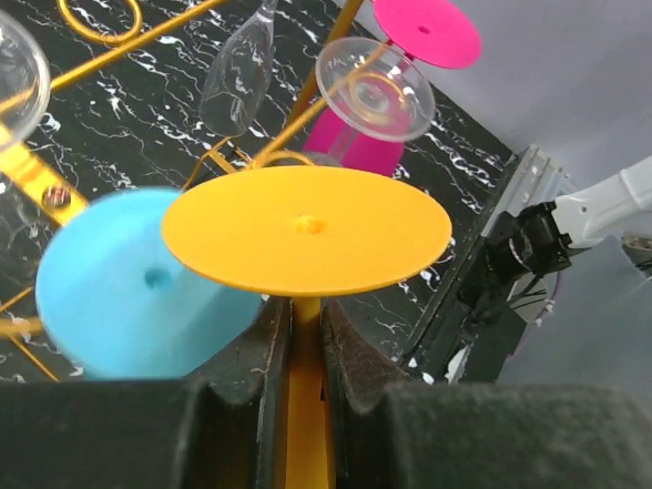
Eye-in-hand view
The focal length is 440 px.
Q: The spot at pixel column 46, row 347 is less than 900 millimeters from camera, true? Yes or no?
A: Yes.
Q: How much distance separates the camera from the spot at pixel column 24, row 325? In millimetres, please.
A: About 414 millimeters.
Q: From the camera, how far is the spot at pixel column 522, row 242? In millimetres, please.
A: About 587 millimeters.
